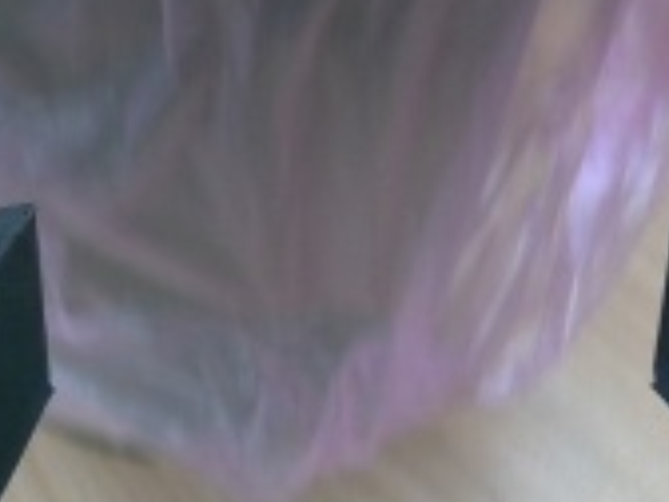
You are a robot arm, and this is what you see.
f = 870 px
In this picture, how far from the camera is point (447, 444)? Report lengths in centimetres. 27.0
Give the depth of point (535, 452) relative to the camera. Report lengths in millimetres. 271
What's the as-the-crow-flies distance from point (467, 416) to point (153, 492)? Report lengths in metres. 0.099
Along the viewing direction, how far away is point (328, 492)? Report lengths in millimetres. 255
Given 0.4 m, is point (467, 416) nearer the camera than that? Yes
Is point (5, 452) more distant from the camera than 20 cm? No
